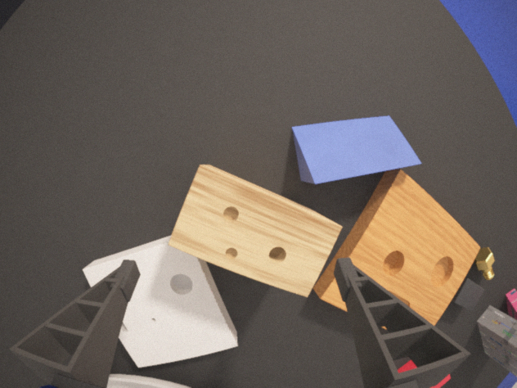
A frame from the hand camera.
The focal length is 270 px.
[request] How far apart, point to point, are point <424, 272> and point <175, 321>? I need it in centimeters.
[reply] 23.9
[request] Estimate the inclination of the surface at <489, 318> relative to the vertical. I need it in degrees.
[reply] 0
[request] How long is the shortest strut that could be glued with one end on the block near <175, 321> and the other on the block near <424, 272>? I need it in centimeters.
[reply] 8.2
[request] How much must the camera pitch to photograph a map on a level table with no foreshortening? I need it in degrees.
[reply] 9
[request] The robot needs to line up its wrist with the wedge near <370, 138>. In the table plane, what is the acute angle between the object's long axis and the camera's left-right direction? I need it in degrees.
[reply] 10
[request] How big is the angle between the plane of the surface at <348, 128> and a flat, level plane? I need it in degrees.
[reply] 40
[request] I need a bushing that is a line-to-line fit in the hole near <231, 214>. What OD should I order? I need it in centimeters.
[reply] 0.9
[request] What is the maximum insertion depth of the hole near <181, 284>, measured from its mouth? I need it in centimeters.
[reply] 0.9
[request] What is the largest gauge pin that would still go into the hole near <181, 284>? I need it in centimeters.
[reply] 1.9
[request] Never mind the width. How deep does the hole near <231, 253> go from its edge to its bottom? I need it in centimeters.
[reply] 0.4
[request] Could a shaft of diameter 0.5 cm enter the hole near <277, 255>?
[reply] Yes.
